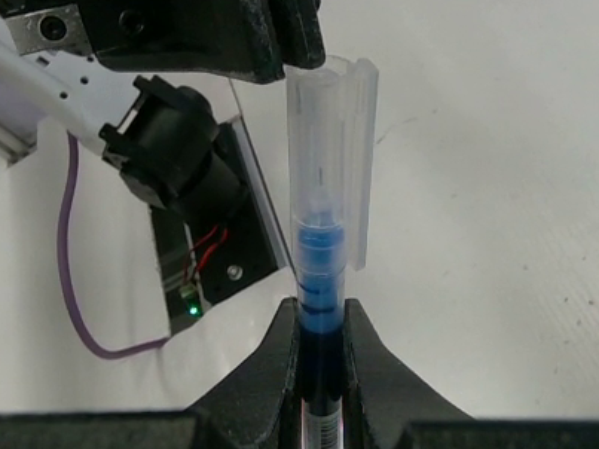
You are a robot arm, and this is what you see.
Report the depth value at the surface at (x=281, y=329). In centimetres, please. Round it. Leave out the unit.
12
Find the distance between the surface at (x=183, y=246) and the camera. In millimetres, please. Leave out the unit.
563
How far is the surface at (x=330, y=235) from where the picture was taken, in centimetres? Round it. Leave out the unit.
11
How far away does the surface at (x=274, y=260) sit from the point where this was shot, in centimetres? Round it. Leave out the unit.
51
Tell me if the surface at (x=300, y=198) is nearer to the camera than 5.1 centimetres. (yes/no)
no
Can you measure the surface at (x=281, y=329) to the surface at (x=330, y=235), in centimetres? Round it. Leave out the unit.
2
